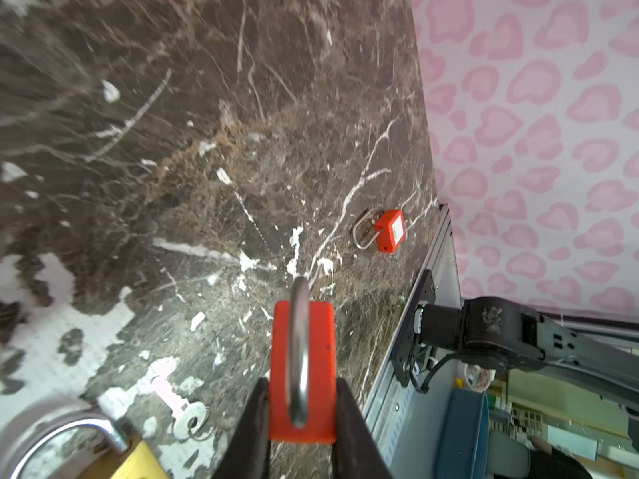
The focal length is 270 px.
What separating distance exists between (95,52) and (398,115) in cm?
38.2

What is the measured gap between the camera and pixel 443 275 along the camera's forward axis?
2.062 feet

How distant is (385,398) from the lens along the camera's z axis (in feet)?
1.237

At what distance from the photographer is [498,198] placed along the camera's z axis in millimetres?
621

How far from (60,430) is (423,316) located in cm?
43.7

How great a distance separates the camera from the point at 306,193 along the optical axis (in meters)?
0.240

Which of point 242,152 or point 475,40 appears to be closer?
point 242,152

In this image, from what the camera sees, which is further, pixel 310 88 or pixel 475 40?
pixel 475 40

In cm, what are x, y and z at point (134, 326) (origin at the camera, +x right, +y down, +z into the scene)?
(-9.5, 4.1, 13.0)

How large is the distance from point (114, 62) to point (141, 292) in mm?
106

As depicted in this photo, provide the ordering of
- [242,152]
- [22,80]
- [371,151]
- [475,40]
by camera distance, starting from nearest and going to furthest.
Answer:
[22,80]
[242,152]
[371,151]
[475,40]

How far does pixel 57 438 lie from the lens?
10.6cm

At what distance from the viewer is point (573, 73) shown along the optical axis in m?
0.474

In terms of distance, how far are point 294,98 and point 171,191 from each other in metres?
0.133

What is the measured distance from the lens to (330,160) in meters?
0.269

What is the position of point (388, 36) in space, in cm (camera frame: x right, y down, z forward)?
(9.5, -26.5, 38.4)

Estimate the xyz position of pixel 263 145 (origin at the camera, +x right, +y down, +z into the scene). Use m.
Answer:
(-0.043, -0.065, 0.198)

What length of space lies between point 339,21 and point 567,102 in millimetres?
455

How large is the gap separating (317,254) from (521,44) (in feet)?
1.716

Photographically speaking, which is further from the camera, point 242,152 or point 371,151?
point 371,151

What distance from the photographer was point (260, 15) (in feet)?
0.639

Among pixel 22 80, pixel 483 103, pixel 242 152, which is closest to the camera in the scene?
pixel 22 80

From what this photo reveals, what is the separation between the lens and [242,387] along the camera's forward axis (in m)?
0.184
